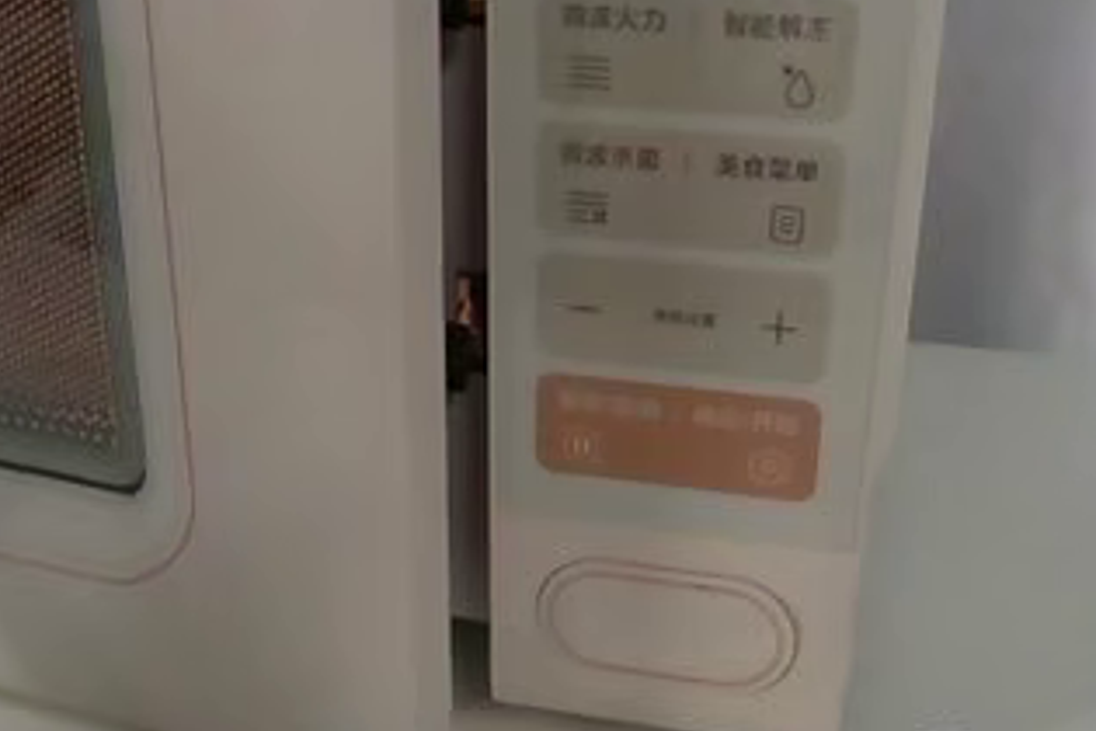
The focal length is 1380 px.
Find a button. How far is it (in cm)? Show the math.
Pixel: (631, 617)
Edge pixels: (536, 606), (795, 640)
Apparent span = √((795 − 536)² + (640 − 606)²) = 261 px
Real span ≈ 5.7 cm
Distance = focal length × real span ÷ apparent span = 1380 × 5.7 ÷ 261 = 30.1 cm
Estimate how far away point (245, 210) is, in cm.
24.4
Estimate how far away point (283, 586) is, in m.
0.281
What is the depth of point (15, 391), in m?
0.286
